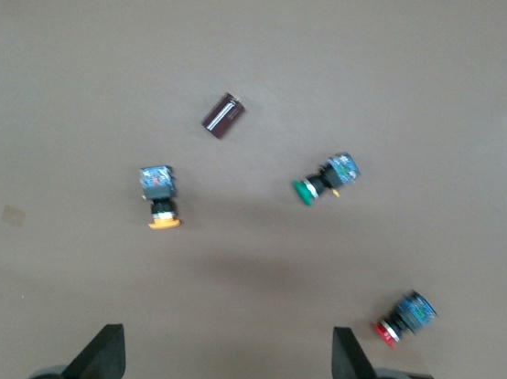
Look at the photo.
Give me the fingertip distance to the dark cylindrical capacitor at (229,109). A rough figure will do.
32 centimetres
